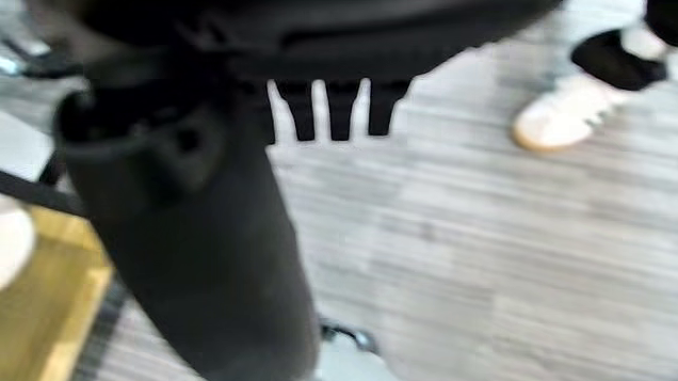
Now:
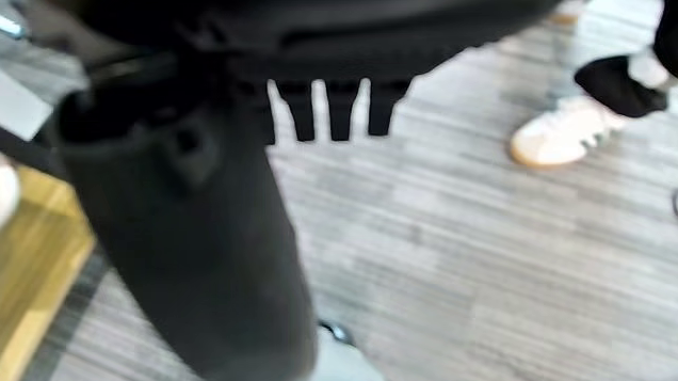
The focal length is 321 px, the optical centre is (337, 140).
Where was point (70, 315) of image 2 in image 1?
[97, 343]
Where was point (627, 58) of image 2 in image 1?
[619, 32]
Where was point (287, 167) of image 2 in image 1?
[291, 174]
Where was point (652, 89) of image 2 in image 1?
[650, 60]
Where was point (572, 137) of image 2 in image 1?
[576, 116]
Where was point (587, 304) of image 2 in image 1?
[609, 285]
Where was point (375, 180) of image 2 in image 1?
[382, 181]
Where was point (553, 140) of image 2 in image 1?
[557, 122]
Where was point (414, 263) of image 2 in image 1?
[428, 260]
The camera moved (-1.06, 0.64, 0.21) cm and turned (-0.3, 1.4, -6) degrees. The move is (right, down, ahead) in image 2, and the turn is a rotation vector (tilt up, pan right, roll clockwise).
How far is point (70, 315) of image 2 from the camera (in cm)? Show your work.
Match in image 1: (97, 343)
Lens distortion: small
With the camera's turn undone = (97, 343) rotated by (0.3, -1.4, 6) degrees = (65, 318)
Disparity in x = 65 - 70 = -5 px, too small to triangulate
Depth by eye ≈ 54.8 cm
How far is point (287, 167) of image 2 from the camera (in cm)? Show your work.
Match in image 1: (291, 174)
Lens distortion: small
With the camera's turn undone = (291, 174) rotated by (0.3, -1.4, 6) degrees = (280, 167)
Disparity in x = 280 - 287 = -7 px, too small to triangulate
Depth by eye ≈ 64.2 cm
